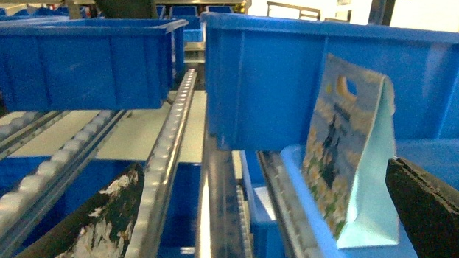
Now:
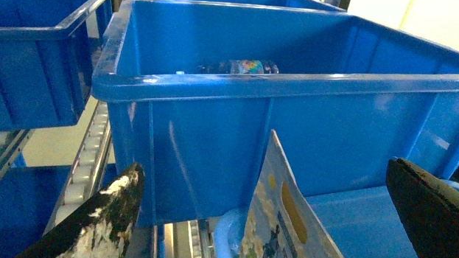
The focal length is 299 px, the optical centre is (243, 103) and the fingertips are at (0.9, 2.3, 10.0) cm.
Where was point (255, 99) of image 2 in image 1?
[314, 39]
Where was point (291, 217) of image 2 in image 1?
[345, 95]
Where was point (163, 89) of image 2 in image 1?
[252, 21]
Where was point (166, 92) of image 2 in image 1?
[253, 23]
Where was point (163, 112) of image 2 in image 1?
[249, 41]
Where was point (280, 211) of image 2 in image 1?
[336, 102]
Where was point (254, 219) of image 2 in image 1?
[314, 130]
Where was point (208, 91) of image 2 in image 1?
[282, 25]
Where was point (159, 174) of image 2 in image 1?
[242, 97]
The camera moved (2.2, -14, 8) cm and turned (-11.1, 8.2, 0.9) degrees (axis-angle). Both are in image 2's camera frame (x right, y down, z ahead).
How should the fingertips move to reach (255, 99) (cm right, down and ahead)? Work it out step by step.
In image 1: (314, 39)
Lens distortion: small
Without the rotation = (314, 39) rotated by (11.1, -8.2, -0.9) degrees = (271, -24)
Disparity in y = -24 − 99 = -123 px
Pixels from centre = -24 − 103 = -127 px
Depth = (focal length × move down − pixels from centre × move ahead) / disparity = (299 × (-14) − (-127) × 8) / (-123) = (-4186 − (-1016)) / (-123) = -3170 / (-123) = 25.8 cm
Right of the camera = (x − centre x) × depth / focal length = (255 − 243) × 25.8 / 299 = 1.0 cm
Down from the camera = (y − centre y) × depth / focal length = (99 − 103) × 25.8 / 299 = -0.3 cm
From the fingertips = (right, down, depth) − fingertips = (1.0, -0.3, 25.8) − (0.9, 2.3, 10.0) = (0.1, -2.6, 15.8) cm
Is that point where the fingertips would close? no
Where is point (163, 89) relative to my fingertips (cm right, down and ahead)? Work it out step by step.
In image 1: (252, 21)
Lens distortion: small
Without the rotation = (252, 21) rotated by (11.1, -8.2, -0.9) degrees = (206, -46)
Disparity in y = -46 − 89 = -135 px
Pixels from centre = -46 − 103 = -149 px
Depth = (focal length × move down − pixels from centre × move ahead) / disparity = (299 × (-14) − (-149) × 8) / (-135) = (-4186 − (-1192)) / (-135) = -2994 / (-135) = 22.2 cm
Right of the camera = (x − centre x) × depth / focal length = (163 − 243) × 22.2 / 299 = -5.9 cm
Down from the camera = (y − centre y) × depth / focal length = (89 − 103) × 22.2 / 299 = -1.0 cm
From the fingertips = (right, down, depth) − fingertips = (-5.9, -1.0, 22.2) − (0.9, 2.3, 10.0) = (-6.8, -3.3, 12.2) cm
Is that point where the fingertips would close? no
